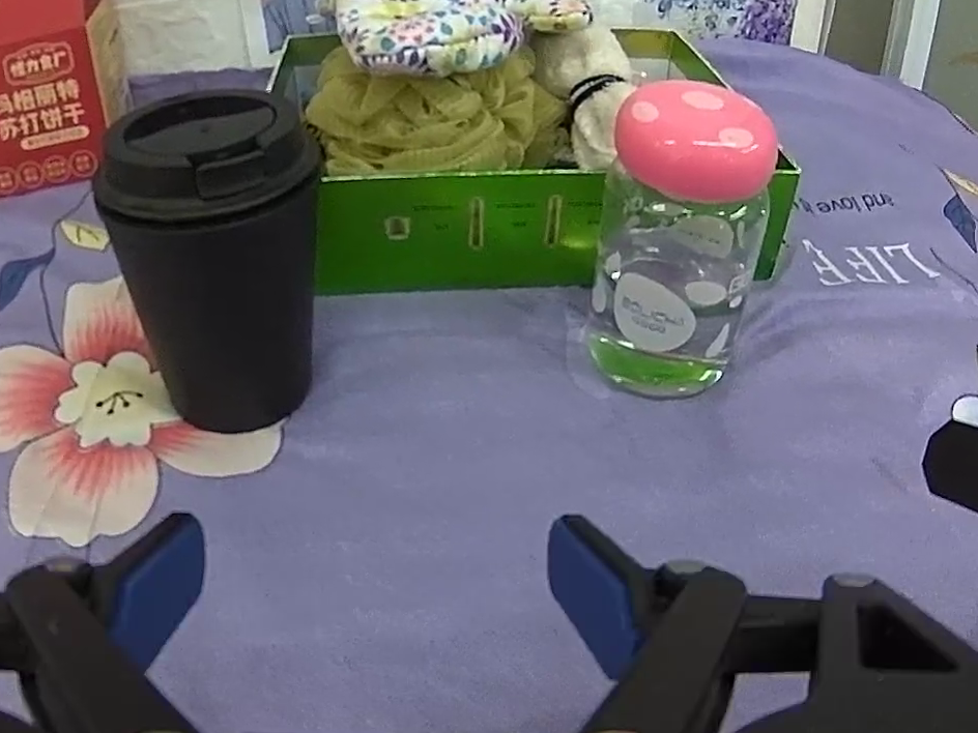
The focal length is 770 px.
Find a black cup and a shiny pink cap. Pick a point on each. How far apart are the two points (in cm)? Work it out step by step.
Black cup: pixel (210, 264), depth ≈ 25.8 cm
Shiny pink cap: pixel (694, 140), depth ≈ 25.9 cm
Offset in the image plane ≈ 17.7 cm
Depth offset = 25.9 - 25.8 = 0.1 cm
Straight-line distance = √(offset in the image plane² + depth offset²) = √(17.7² + 0.1²) = 17.7 cm
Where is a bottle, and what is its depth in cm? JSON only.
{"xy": [677, 264], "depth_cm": 28.7}
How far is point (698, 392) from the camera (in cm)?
32.5
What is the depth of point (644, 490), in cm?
28.3
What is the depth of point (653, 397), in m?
0.33
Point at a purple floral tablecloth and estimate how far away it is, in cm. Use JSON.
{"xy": [423, 481], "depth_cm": 29.1}
